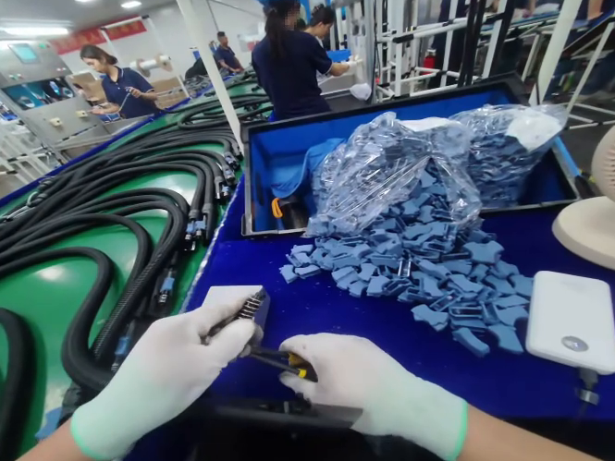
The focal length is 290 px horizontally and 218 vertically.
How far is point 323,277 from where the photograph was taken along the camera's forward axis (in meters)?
0.495

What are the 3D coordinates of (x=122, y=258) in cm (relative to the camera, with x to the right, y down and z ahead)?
(-49.4, 9.9, 72.7)

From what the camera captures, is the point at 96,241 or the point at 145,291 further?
the point at 96,241

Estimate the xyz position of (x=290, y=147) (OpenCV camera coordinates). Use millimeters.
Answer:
(-54, -309, 842)

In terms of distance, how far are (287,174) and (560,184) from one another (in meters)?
0.605

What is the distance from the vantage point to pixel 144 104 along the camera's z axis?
314.2 centimetres

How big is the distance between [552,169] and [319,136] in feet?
1.696

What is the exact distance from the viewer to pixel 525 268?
22.54 inches

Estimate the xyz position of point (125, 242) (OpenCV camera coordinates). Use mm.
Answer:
(-528, 46, 792)

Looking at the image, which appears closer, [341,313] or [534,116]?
[341,313]

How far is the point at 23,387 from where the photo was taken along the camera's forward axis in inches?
17.16

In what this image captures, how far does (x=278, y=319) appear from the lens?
0.431 meters

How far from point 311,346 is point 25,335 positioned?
0.667 m

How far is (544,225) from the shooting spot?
1.911 ft

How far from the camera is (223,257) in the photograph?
1.935 feet

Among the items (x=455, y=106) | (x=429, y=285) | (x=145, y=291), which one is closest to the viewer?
(x=429, y=285)

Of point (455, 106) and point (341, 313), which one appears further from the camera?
point (455, 106)

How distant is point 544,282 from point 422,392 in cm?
27.3

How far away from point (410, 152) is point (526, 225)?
1.013ft

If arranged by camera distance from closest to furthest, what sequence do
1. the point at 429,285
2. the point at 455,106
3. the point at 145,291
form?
the point at 429,285
the point at 145,291
the point at 455,106

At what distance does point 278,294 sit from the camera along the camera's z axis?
1.566 ft

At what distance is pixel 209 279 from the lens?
21.74 inches

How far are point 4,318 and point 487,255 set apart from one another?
3.174ft
